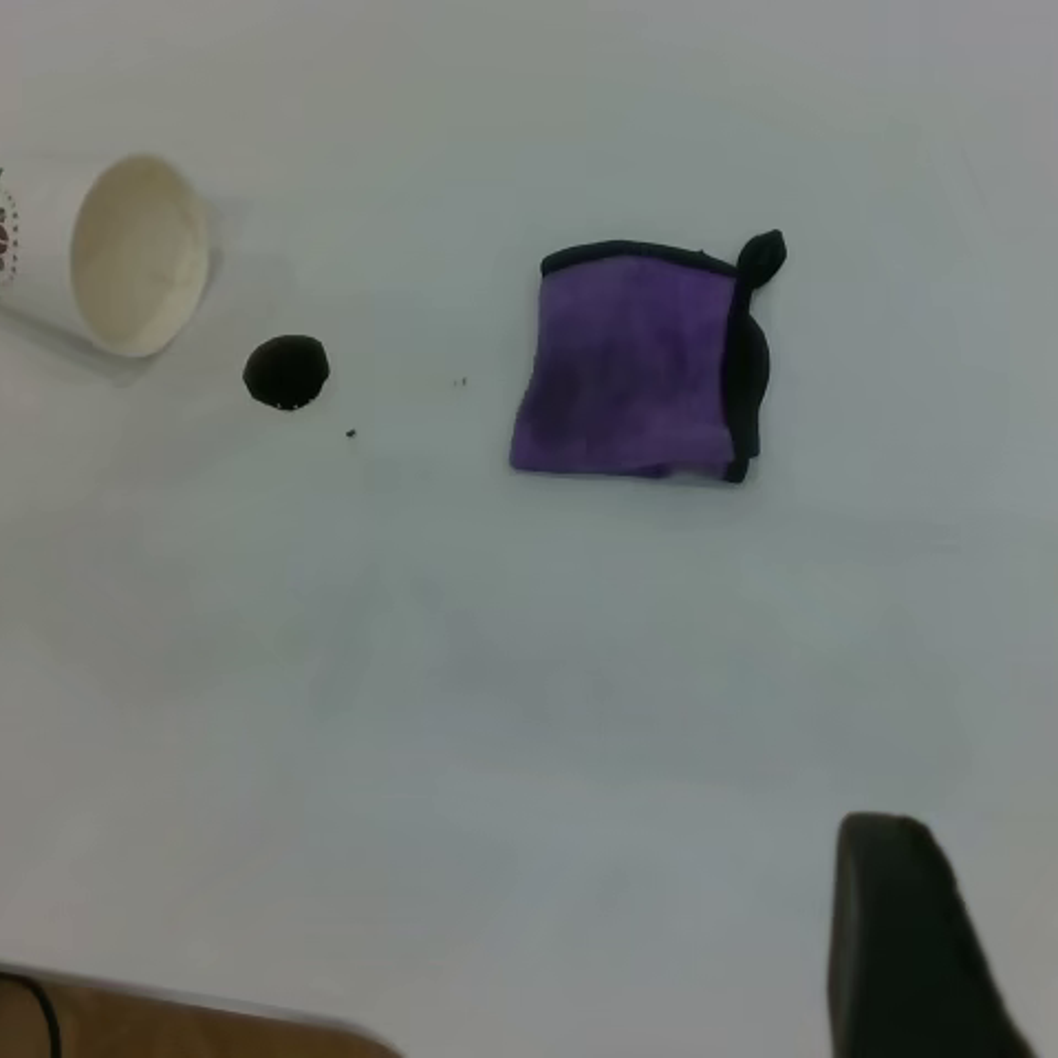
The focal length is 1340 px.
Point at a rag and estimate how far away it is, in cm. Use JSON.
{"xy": [631, 364], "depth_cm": 58.5}
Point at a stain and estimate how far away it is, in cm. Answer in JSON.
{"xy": [289, 366], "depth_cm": 61.2}
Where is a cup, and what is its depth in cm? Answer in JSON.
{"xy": [91, 252], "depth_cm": 59.4}
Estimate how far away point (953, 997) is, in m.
0.090
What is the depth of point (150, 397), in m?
0.607
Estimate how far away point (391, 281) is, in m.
0.636
